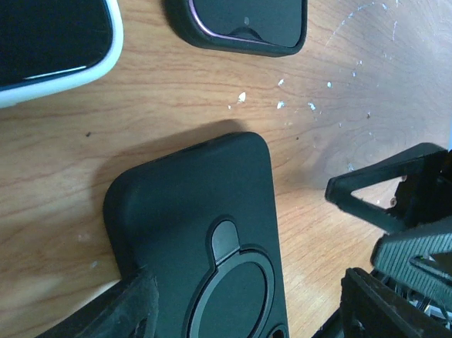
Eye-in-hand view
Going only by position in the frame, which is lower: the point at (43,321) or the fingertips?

the point at (43,321)

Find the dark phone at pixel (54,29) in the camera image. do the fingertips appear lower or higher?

lower

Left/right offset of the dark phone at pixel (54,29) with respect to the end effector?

left: 45 millimetres

